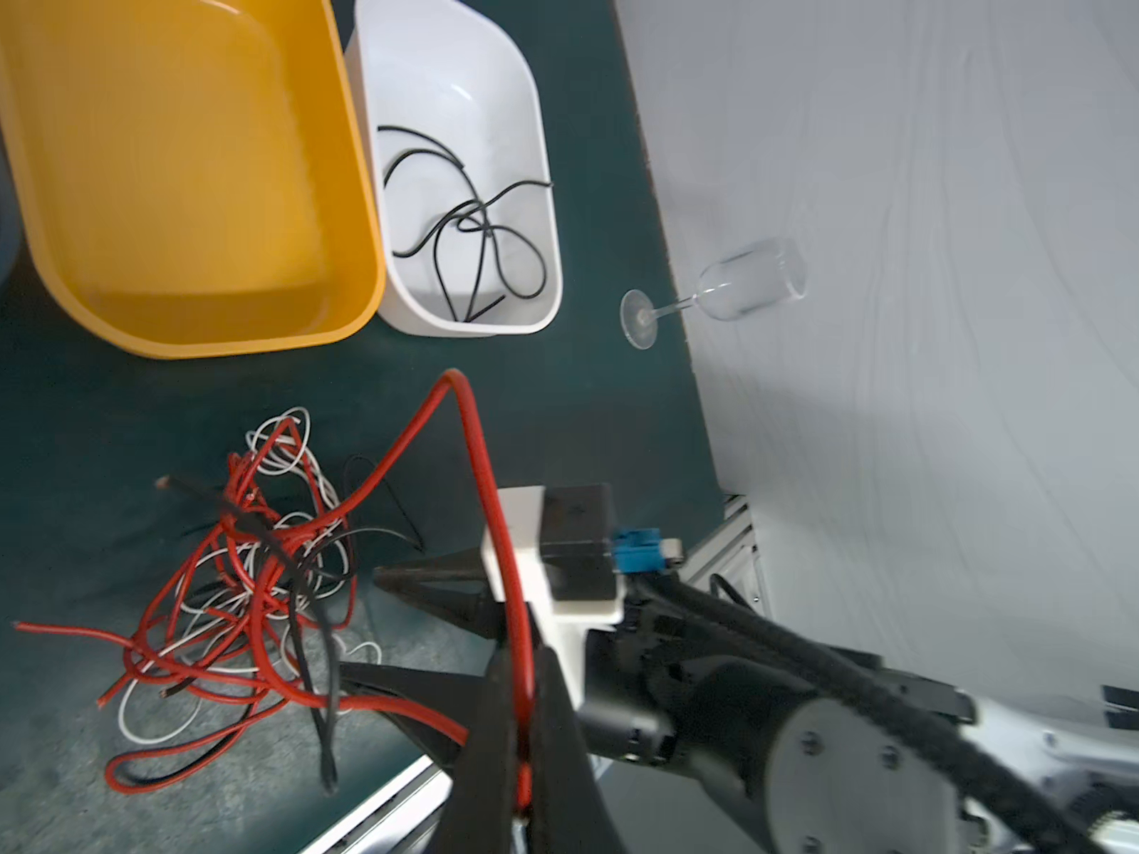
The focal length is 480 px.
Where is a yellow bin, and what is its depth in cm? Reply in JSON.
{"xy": [177, 120], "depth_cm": 29.3}
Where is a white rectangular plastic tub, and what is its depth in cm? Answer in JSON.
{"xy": [439, 73], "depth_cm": 41.0}
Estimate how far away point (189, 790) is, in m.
0.26
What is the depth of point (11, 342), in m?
0.24
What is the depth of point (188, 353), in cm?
23.1
